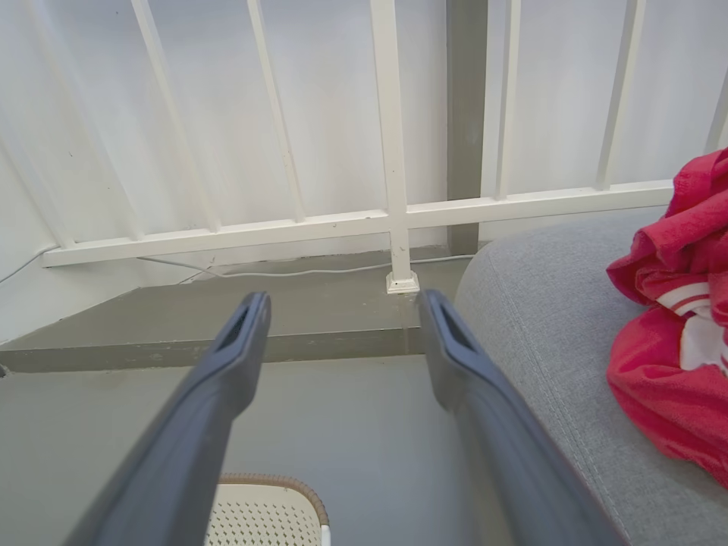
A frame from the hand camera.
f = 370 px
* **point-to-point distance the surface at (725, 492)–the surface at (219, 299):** 89.5 cm
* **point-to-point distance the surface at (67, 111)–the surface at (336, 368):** 83.5 cm
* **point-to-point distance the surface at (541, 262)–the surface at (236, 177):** 81.8 cm
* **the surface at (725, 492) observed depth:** 19.6 cm
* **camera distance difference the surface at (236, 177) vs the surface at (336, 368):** 21.7 cm
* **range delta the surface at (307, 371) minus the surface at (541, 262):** 35.1 cm
